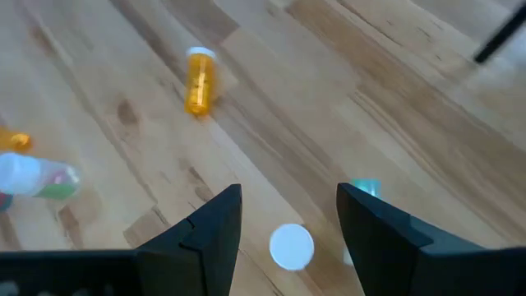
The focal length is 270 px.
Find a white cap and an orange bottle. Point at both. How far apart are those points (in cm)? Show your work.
White cap: at (20, 168), depth ≈ 20.9 cm
Orange bottle: at (201, 81), depth ≈ 25.8 cm
Gap across the image ≈ 15.5 cm
Depth gap = 25.8 - 20.9 = 4.9 cm
Total distance = √(gap across the image² + depth gap²) = √(15.5² + 4.9²) = 16.3 cm
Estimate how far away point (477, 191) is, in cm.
20.4
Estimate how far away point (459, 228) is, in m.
0.199
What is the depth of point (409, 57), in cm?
24.5
